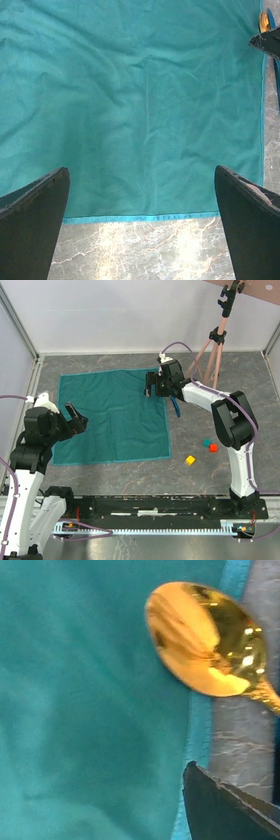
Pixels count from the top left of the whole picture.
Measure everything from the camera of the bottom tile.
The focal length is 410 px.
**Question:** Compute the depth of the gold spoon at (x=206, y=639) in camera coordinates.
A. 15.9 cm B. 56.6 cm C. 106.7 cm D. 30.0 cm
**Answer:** A

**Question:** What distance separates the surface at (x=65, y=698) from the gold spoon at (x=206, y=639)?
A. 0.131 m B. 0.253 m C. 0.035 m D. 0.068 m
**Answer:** D

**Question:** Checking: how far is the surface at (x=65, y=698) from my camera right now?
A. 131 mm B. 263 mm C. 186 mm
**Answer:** C

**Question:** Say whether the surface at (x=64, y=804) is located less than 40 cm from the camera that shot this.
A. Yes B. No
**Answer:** A

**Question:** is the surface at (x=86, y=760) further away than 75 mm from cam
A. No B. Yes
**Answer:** B

